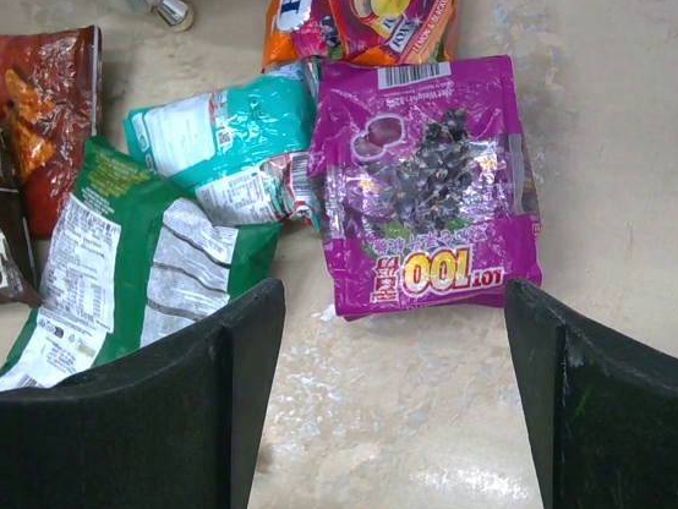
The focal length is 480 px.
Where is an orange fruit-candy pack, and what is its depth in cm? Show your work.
Location: (362, 0)
Edges: (273, 1), (458, 1)
Span in the image = 458 − 273 = 185 px
Actual span ≈ 13.8 cm
Depth = focal length × actual span ÷ span in the image = 480 × 13.8 ÷ 185 = 35.8 cm
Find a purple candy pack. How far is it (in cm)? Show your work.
Location: (420, 163)
Edges: (414, 66), (432, 305)
Span in the image = √((432 − 414)² + (305 − 66)²) = 240 px
Actual span ≈ 15.1 cm
Depth = focal length × actual span ÷ span in the image = 480 × 15.1 ÷ 240 = 30.2 cm
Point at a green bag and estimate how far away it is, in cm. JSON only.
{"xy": [140, 267], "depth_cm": 33.7}
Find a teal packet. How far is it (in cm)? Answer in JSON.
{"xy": [233, 144], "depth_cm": 34.3}
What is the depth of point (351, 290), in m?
0.298
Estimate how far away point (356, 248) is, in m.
0.304
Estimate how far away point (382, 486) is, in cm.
33.7
